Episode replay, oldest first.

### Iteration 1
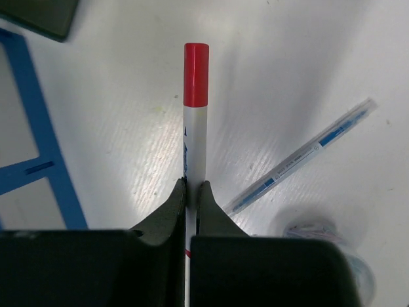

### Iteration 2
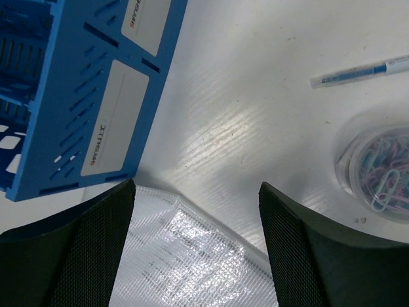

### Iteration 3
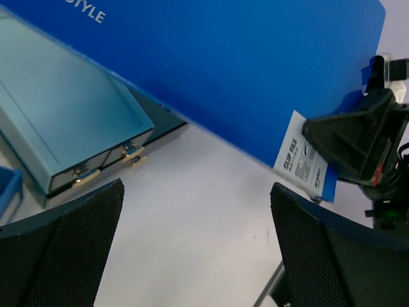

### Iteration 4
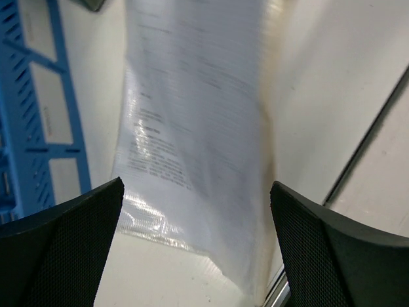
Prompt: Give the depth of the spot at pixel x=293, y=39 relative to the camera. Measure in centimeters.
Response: Roughly 32.9 centimetres.

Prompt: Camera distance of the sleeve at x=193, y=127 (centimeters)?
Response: Roughly 33.7 centimetres.

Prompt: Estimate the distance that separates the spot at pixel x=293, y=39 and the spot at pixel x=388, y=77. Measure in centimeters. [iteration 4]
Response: Roughly 13.0 centimetres.

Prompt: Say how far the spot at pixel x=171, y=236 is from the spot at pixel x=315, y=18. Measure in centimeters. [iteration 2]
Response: Roughly 23.1 centimetres.

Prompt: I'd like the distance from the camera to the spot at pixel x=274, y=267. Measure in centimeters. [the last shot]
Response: Roughly 33.2 centimetres.

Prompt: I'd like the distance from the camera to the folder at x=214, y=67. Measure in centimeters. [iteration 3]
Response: Roughly 17.7 centimetres.

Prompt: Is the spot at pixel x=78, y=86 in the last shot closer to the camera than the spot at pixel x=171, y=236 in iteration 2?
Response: No.

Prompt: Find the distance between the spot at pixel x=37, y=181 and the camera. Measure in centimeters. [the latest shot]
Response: Roughly 24.3 centimetres.

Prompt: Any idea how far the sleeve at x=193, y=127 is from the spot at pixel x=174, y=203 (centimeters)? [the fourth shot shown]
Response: Roughly 10.5 centimetres.

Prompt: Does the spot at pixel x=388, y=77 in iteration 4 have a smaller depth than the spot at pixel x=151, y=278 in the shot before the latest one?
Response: Yes.

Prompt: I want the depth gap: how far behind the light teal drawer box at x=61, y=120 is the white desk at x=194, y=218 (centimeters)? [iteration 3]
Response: Roughly 21.7 centimetres.

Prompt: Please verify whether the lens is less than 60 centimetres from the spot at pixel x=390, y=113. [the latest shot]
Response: Yes.

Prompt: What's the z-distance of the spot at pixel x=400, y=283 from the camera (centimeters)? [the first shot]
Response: Roughly 23.7 centimetres.

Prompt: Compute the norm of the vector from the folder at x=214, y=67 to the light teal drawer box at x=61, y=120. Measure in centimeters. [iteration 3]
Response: Roughly 24.2 centimetres.

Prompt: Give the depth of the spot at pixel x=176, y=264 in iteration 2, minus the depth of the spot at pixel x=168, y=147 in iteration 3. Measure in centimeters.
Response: -33.8 centimetres.

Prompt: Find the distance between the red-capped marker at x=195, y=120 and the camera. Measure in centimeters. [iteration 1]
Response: Roughly 13.2 centimetres.

